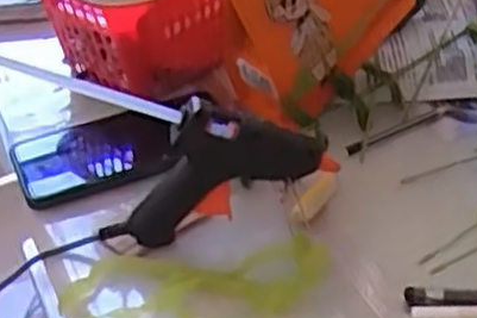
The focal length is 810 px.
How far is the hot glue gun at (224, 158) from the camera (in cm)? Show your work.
Opposite edges: (101, 240), (315, 135)
Physical span ≈ 15.4 cm
Span in the image = √((315 - 101)² + (240 - 135)²) = 238 px
Depth = focal length · physical span / span in the image = 810 · 15.4 / 238 = 52.4 cm
